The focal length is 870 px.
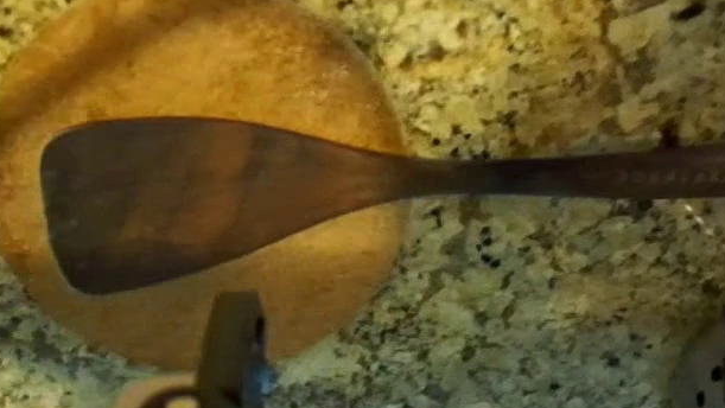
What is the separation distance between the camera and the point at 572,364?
43.2 cm

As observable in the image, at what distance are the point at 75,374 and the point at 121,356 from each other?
0.98 inches

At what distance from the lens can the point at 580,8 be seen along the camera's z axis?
35.7 centimetres

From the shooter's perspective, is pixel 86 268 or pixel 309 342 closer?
pixel 86 268

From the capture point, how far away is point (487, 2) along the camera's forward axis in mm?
352

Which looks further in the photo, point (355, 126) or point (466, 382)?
point (466, 382)

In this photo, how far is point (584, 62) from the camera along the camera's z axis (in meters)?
0.366

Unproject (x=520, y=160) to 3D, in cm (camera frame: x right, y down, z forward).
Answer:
(6.8, -1.8, 37.9)

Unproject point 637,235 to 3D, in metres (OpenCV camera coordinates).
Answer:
(0.127, 0.015, 0.405)

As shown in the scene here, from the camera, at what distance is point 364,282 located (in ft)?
1.272

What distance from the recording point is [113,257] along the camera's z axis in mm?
340

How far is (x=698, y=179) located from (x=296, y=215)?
0.578ft

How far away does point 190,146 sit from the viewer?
33.6 centimetres

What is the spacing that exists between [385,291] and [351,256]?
32 millimetres

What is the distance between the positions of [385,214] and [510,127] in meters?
0.065

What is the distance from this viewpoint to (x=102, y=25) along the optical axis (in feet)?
1.077

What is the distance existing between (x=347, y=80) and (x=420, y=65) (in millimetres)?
33

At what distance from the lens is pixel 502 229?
396 mm

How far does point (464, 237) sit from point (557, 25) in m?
0.100

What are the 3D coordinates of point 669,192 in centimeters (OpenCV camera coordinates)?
(13.6, -0.5, 39.0)

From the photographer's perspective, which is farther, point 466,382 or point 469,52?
point 466,382
